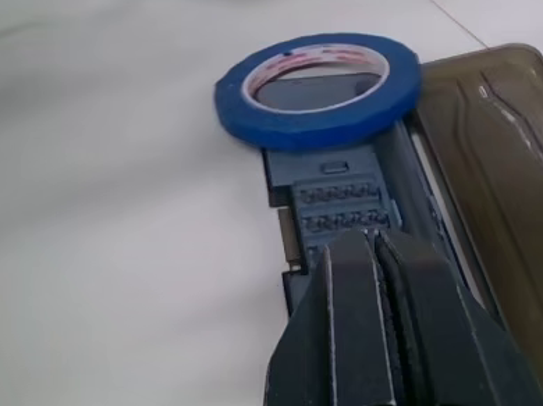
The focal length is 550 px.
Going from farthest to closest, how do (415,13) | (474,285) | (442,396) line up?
1. (415,13)
2. (474,285)
3. (442,396)

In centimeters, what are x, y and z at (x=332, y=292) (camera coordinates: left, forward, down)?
(-0.8, 7.0, 1.2)

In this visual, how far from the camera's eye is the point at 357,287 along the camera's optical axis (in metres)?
0.071

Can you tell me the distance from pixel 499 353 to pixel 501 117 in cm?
26.7

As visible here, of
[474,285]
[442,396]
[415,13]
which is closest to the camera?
[442,396]

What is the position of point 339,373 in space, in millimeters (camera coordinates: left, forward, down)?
(-7, 59, 19)

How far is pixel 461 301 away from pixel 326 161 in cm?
20.9

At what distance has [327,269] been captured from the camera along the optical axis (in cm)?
7.5

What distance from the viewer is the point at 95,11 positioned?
393 mm

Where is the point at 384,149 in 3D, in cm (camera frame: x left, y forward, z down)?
(-5.8, 28.0, -2.7)

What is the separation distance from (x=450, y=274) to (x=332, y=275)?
16mm

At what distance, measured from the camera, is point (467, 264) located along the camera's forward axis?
246 millimetres

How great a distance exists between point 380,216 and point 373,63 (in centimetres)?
10.7

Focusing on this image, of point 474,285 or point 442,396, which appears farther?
point 474,285

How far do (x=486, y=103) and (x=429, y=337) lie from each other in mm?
277

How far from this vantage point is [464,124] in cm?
30.2

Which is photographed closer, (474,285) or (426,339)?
(426,339)

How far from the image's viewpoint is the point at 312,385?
61mm

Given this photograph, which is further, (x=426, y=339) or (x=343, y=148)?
(x=343, y=148)

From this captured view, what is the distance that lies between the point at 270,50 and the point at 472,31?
0.151 meters

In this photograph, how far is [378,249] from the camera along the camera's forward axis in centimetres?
8.0

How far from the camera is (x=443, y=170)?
27.7cm

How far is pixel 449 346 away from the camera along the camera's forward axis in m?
0.062
